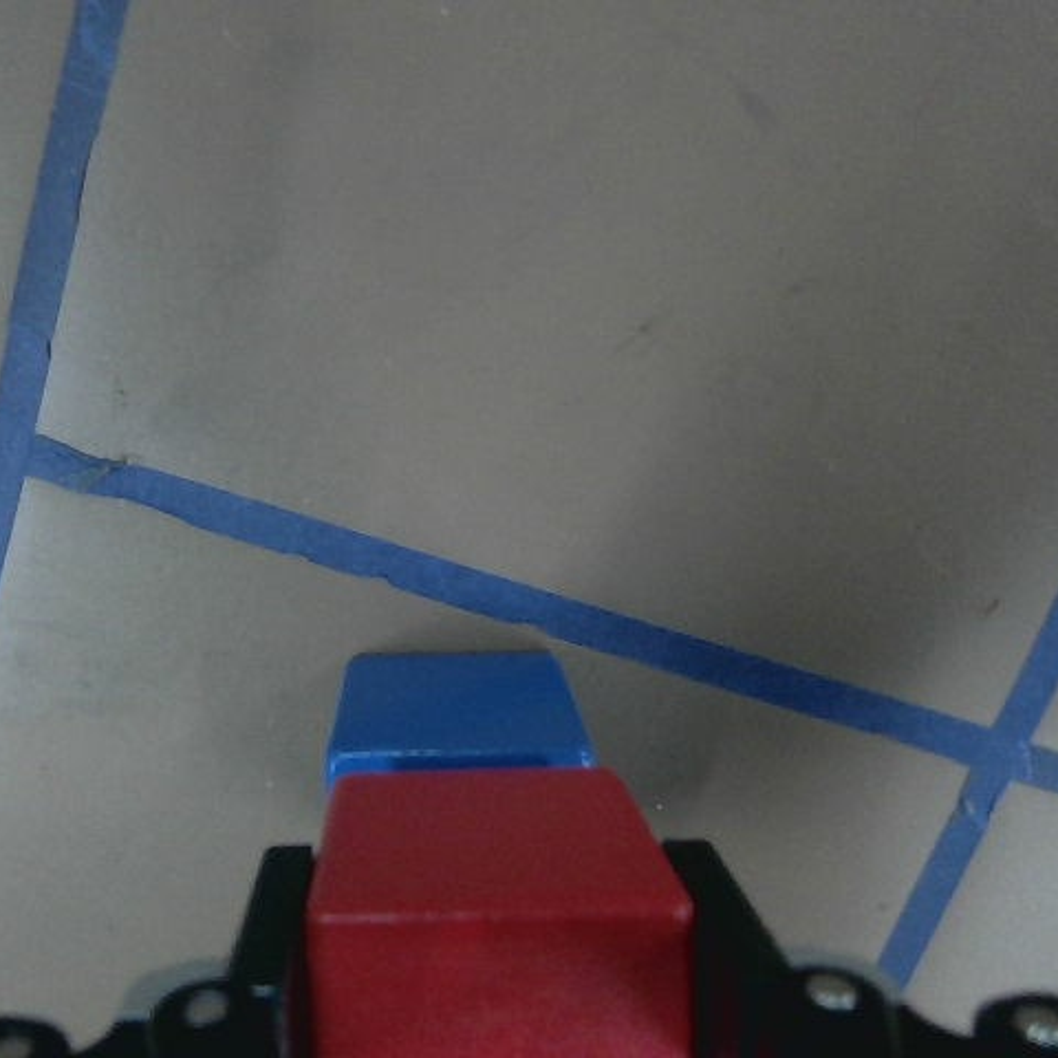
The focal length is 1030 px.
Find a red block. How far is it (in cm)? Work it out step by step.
Location: (501, 913)
Opposite edges: (309, 913), (691, 913)
Size in pixels = 691 - 309 = 382 px
Actual size ≈ 4.9 cm
Depth = focal length * actual size / size in pixels = 1030 * 4.9 / 382 = 13.2 cm
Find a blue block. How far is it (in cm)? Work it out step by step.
Location: (413, 710)
Opposite edges: (335, 721), (573, 703)
Size in pixels = sqrt((573 - 335)^2 + (721 - 703)^2) = 239 px
Actual size ≈ 4.7 cm
Depth = focal length * actual size / size in pixels = 1030 * 4.7 / 239 = 20.3 cm
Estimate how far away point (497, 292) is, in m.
0.21
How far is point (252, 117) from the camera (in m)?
0.21
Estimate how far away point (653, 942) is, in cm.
13.2
